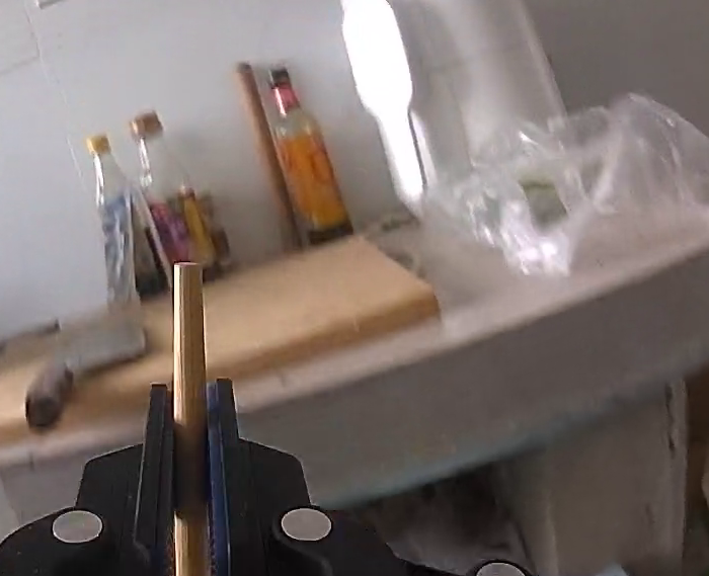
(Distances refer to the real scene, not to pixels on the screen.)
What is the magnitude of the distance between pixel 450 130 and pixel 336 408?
381 mm

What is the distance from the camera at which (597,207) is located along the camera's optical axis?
15.97 inches

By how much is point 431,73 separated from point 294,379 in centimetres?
39.3

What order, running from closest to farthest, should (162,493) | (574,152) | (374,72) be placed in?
1. (162,493)
2. (574,152)
3. (374,72)

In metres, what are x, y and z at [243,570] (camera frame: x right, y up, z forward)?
(-0.013, -0.038, 0.076)

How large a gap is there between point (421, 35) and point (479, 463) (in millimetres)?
439

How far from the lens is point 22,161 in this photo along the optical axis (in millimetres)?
855

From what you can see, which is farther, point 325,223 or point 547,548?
point 325,223

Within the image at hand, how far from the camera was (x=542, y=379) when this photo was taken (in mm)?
389

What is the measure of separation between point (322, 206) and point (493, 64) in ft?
1.052

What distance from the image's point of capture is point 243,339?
433 millimetres

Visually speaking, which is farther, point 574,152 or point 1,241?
point 1,241

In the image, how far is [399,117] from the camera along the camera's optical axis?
64.5 centimetres

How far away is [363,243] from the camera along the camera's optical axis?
67.3 cm

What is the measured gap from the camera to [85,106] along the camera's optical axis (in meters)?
0.846

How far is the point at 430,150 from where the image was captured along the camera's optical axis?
2.143ft

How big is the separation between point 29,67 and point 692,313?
3.034ft

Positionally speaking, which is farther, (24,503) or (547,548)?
(547,548)

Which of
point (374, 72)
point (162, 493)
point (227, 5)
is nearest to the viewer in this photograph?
point (162, 493)

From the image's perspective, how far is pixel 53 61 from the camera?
0.825 meters

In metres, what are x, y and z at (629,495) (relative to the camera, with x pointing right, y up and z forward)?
(0.245, -0.175, 0.480)

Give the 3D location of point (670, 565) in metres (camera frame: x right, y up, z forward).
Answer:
(0.319, -0.261, 0.503)

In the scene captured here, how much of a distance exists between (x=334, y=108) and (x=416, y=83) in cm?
27.4
